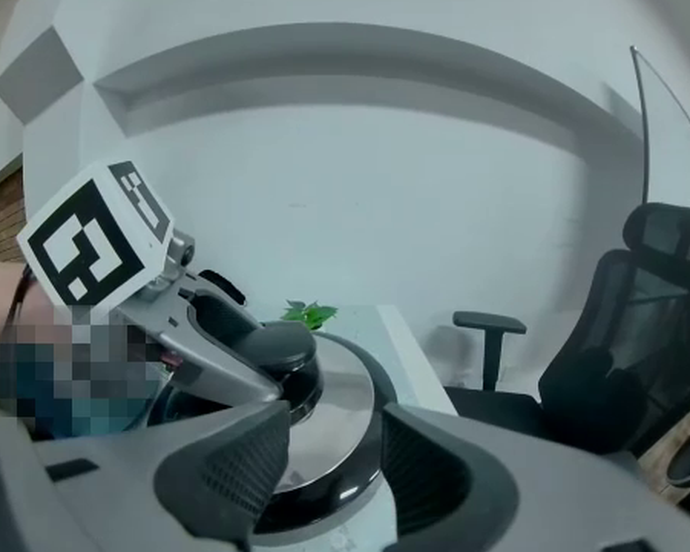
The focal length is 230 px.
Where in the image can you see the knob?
(278,348)

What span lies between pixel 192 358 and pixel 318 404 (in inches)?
3.94

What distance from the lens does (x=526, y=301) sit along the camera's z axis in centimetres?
79.0

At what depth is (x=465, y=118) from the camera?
1.975 ft

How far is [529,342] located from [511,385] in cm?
24.3

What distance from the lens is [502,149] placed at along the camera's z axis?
24.85 inches

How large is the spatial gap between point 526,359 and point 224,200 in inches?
53.75

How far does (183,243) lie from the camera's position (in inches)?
5.55

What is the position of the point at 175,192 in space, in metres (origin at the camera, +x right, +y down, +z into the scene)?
(-0.517, -0.264, 0.602)

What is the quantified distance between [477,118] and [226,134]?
0.758 metres

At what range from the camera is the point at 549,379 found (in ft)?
1.898

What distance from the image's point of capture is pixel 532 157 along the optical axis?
0.639 metres

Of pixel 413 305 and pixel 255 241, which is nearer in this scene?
pixel 255 241

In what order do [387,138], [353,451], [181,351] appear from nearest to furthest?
[181,351]
[353,451]
[387,138]

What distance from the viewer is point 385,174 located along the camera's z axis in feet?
2.094

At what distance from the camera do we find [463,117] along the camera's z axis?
0.600m

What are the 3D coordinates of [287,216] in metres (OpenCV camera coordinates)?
(-0.165, -0.172, 0.652)

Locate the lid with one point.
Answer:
[335, 419]

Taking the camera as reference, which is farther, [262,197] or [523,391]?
[523,391]
